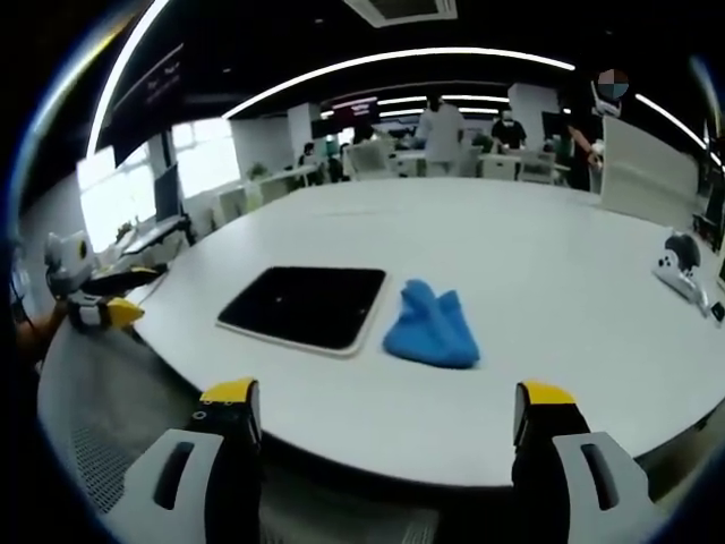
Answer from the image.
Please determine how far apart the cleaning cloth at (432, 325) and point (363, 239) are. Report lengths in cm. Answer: 29.6
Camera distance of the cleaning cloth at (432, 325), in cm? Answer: 23.2
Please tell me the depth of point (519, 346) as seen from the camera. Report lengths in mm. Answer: 204
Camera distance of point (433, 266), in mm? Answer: 358
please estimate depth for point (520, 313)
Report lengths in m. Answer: 0.243
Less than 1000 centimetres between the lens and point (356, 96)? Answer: yes
